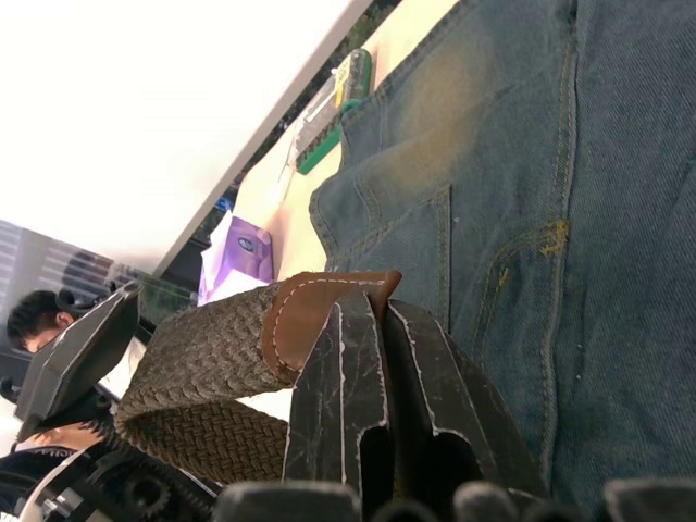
### Relative to the camera, is pixel (x=125, y=34) nearer than the braided belt seen at (x=208, y=375)?
No

### If you measured from the camera, would pixel (x=197, y=222) or pixel (x=473, y=332) be closer?
Pixel (x=473, y=332)

### Depth-wise, which is further back, pixel (x=177, y=432) or pixel (x=589, y=362)?
Pixel (x=589, y=362)

### Estimate the distance between the camera and pixel (x=668, y=37).
About 7.5 inches

### Say the depth of pixel (x=670, y=345).
About 6.1 inches

